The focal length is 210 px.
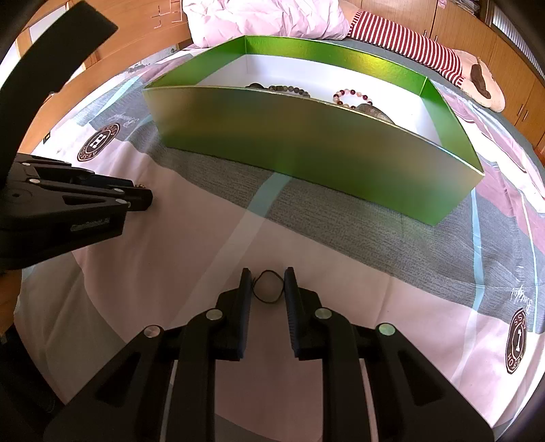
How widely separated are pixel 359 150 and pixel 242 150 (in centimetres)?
9.0

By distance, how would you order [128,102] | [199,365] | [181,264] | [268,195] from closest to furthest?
[199,365] < [181,264] < [268,195] < [128,102]

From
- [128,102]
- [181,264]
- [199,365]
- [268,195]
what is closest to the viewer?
[199,365]

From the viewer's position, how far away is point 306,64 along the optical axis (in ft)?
0.776

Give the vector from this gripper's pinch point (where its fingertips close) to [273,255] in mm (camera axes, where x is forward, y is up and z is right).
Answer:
(6, 14, 2)

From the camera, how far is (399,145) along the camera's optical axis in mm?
102

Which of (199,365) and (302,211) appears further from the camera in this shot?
(302,211)

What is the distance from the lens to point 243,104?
4.77 inches

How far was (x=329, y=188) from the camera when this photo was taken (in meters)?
0.161

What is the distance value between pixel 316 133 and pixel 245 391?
0.163m

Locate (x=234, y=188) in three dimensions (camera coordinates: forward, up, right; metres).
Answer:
(0.162, 0.026, -0.027)

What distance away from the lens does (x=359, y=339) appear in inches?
2.58

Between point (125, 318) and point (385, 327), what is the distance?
0.155 m

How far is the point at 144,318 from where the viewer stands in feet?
0.366

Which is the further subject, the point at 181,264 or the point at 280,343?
the point at 181,264

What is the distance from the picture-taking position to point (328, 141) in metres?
0.123

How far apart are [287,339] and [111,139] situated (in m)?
0.312

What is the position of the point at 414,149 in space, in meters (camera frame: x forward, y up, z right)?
(0.099, 0.043, 0.087)

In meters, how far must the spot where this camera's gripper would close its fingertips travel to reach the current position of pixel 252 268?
0.014

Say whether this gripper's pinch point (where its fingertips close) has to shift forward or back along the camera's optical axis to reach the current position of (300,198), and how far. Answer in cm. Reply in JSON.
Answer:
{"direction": "forward", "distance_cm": 2.7}

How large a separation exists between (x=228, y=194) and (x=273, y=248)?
5.6cm

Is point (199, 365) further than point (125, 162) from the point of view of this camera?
No

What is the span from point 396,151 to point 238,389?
6.76 inches

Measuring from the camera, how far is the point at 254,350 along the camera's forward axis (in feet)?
0.347

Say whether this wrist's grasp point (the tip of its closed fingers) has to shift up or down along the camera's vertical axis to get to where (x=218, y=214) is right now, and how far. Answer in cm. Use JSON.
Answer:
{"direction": "up", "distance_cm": 4.2}

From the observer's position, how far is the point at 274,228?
5.71 inches

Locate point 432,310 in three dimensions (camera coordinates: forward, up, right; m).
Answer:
(0.108, -0.065, 0.119)
